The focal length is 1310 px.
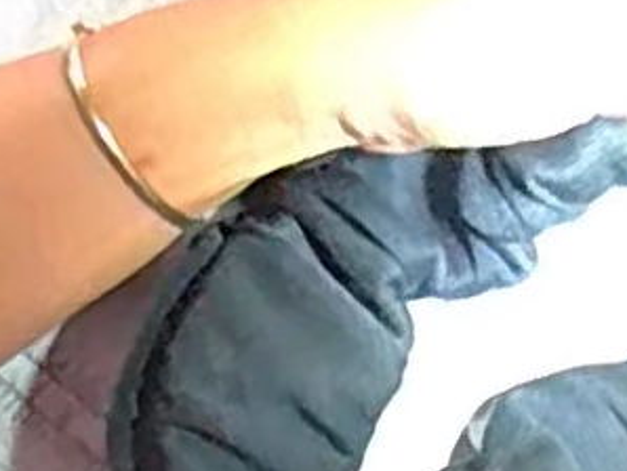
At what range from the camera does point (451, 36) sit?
300mm

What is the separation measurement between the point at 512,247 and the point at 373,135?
0.05 m

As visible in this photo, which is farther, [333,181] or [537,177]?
[333,181]

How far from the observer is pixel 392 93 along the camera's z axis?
0.31m

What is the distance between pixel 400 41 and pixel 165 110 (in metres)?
0.06

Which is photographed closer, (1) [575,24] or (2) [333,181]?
(1) [575,24]

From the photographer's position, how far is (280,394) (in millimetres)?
318

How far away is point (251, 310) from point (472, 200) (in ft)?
0.20

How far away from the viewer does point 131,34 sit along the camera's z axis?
32.1cm

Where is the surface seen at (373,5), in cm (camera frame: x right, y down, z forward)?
(1.4, -5.2, 30.3)

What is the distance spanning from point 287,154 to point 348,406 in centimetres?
6.4

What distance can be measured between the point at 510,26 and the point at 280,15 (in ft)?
0.18

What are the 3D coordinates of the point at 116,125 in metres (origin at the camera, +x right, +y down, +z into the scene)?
(-0.046, -0.026, 0.315)

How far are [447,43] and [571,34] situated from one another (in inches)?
1.11

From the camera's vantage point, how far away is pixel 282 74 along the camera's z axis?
31.2 centimetres

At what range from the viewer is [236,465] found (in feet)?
1.03

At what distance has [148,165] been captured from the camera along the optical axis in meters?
0.32

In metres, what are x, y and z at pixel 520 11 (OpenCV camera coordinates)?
(0.047, -0.050, 0.296)

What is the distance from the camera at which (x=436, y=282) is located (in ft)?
1.09

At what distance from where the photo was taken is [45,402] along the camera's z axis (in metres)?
0.35

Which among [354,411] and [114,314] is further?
[114,314]
